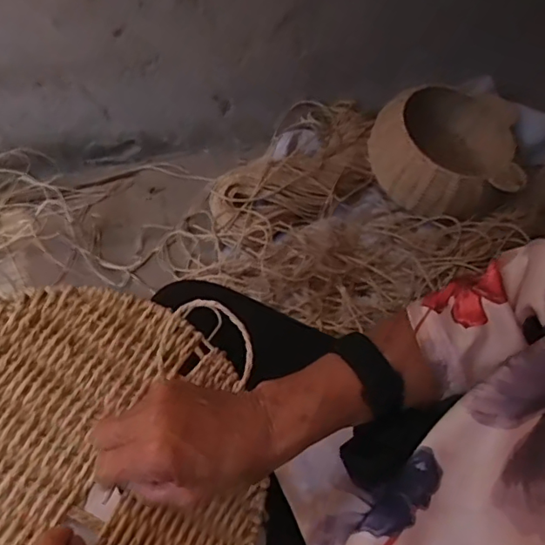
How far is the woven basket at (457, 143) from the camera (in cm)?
120.7
